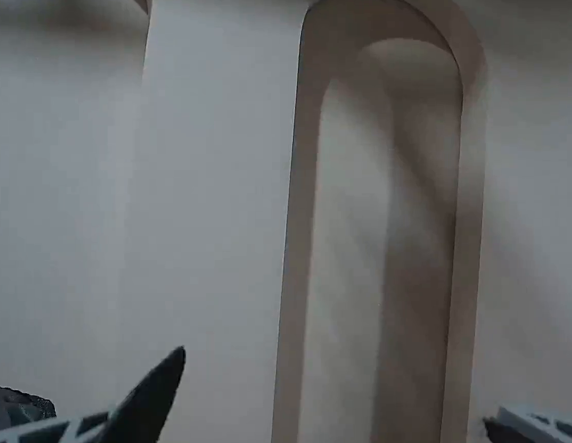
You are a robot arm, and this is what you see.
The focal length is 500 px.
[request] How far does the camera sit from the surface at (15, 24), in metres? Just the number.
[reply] 1.65
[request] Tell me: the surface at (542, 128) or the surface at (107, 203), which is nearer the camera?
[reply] surface at (107, 203)
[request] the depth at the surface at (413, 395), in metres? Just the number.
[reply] 1.94
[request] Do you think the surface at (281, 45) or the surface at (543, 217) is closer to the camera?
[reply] surface at (281, 45)
